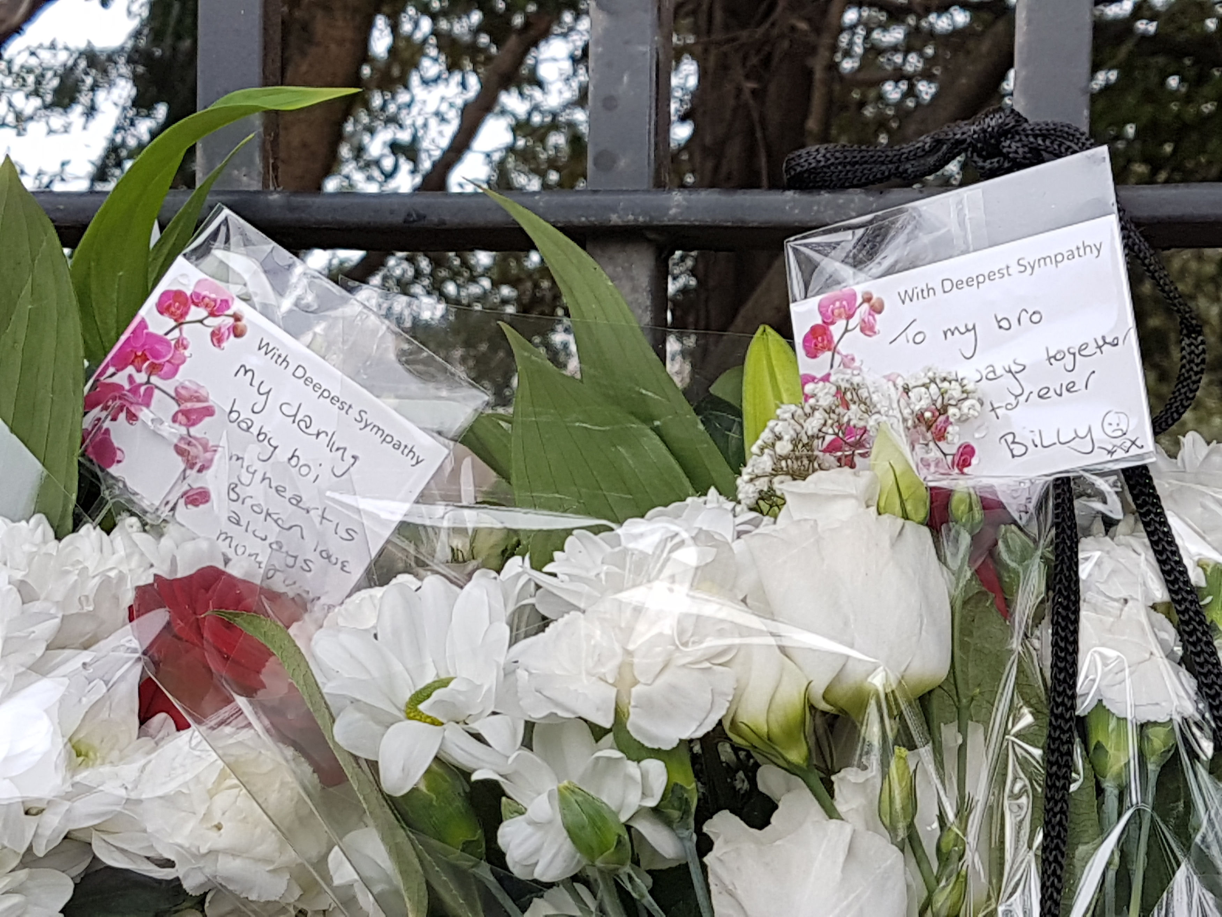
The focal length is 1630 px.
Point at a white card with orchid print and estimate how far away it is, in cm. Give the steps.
Pixel: (253, 439)
Edge pixels: (119, 344), (388, 535)
Apparent span = √((388 - 119)² + (535 - 344)²) = 330 px
Physical span ≈ 9.5 cm
Depth = focal length × physical span / apparent span = 1630 × 9.5 / 330 = 46.9 cm
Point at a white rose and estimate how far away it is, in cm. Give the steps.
Pixel: (851, 591)
Edge pixels: (789, 483), (914, 696)
Apparent span = √((914 - 789)² + (696 - 483)²) = 247 px
Physical span ≈ 5.8 cm
Depth = focal length × physical span / apparent span = 1630 × 5.8 / 247 = 38.3 cm
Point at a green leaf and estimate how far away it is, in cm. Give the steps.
Pixel: (622, 355)
Edge pixels: (490, 191), (730, 496)
Apparent span = √((730 - 490)² + (496 - 191)²) = 388 px
Physical span ≈ 11.3 cm
Depth = focal length × physical span / apparent span = 1630 × 11.3 / 388 = 47.5 cm
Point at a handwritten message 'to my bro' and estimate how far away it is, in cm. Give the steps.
Pixel: (1021, 349)
Edge pixels: (801, 302), (1145, 393)
Apparent span = √((1145 - 801)² + (393 - 302)²) = 356 px
Physical span ≈ 9.9 cm
Depth = focal length × physical span / apparent span = 1630 × 9.9 / 356 = 45.3 cm
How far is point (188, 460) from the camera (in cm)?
48.1
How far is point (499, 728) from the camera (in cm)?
37.8
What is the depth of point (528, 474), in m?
0.452
